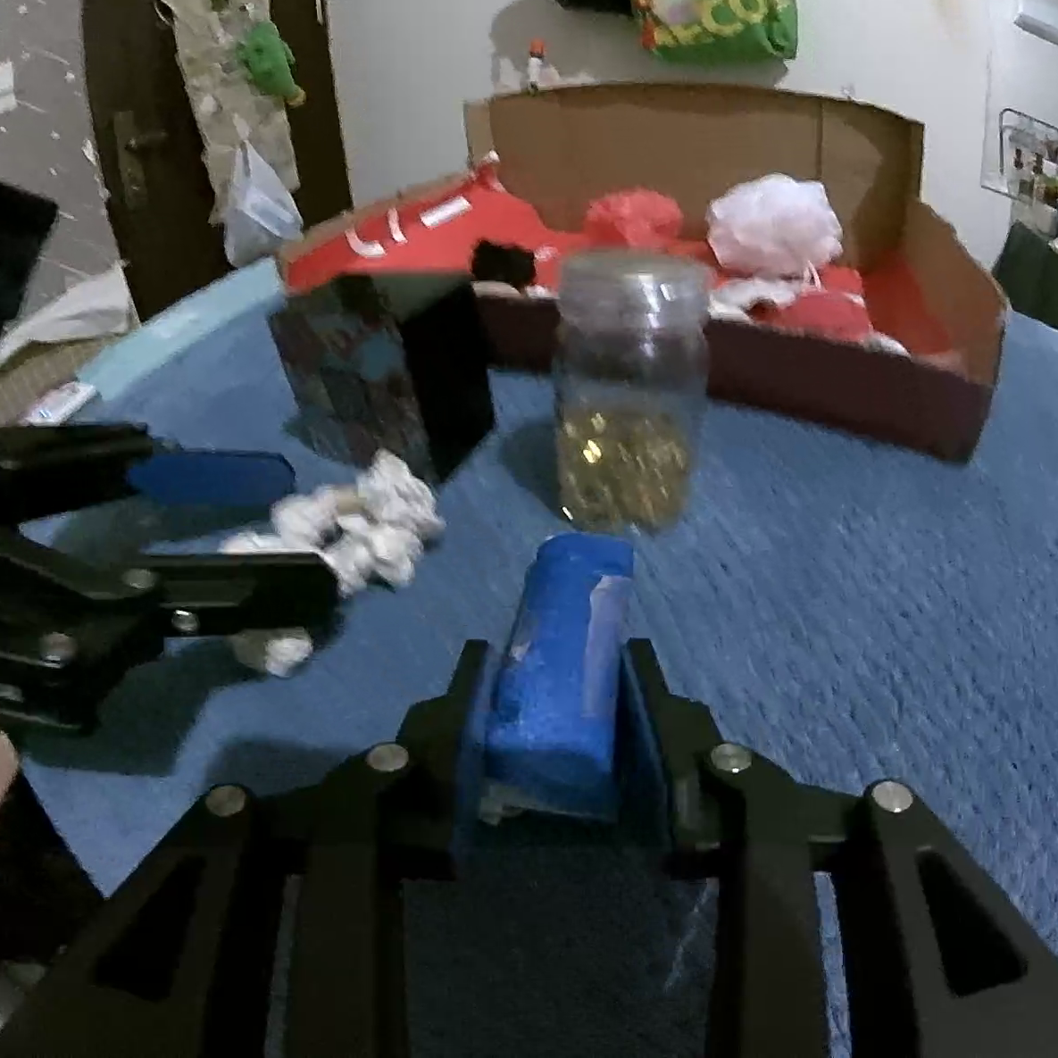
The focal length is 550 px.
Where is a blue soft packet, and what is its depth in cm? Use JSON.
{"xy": [550, 753], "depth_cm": 9.5}
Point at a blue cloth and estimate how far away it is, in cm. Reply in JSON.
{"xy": [832, 645], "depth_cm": 12.6}
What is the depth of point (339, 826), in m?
0.061
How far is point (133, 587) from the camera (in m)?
0.087
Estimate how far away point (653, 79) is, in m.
0.932
